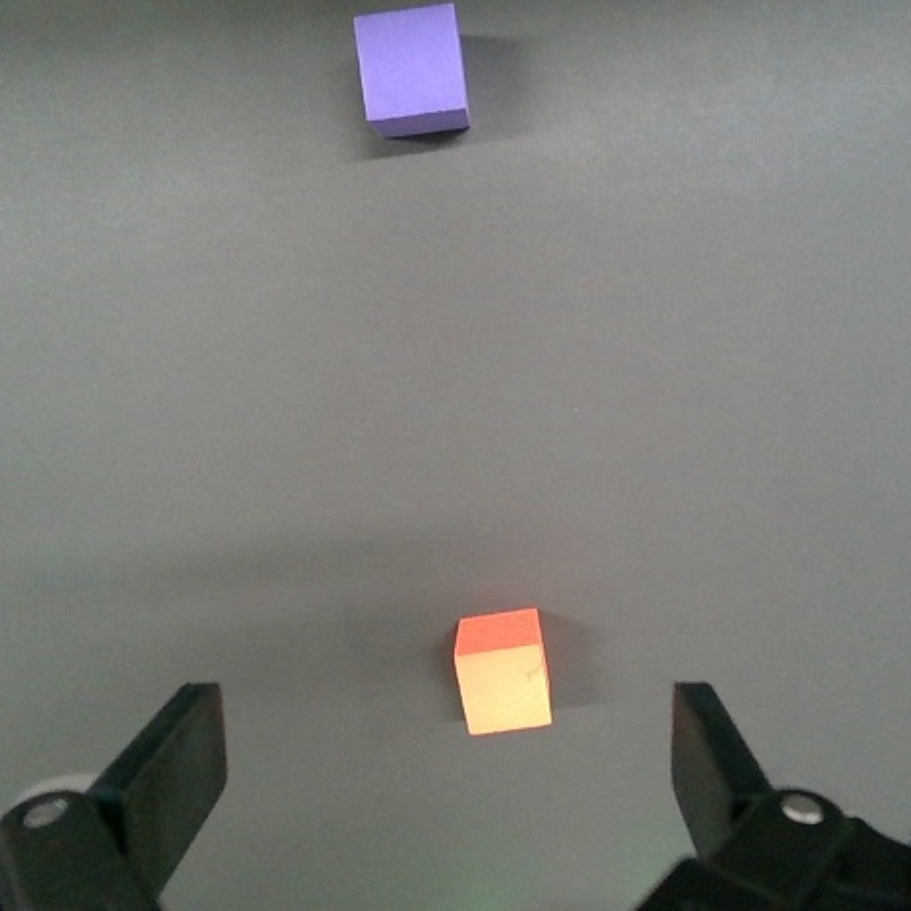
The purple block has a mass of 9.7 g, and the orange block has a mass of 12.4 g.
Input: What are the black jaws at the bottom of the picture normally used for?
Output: Gripping and picking up objects
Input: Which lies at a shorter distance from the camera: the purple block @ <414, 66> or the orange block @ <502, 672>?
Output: purple block
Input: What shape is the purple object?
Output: A cube
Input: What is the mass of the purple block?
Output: 9.7 g
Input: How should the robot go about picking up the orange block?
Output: Center it between the two fingers and close them gently on opposite sides.
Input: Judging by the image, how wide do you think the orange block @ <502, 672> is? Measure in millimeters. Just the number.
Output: 65
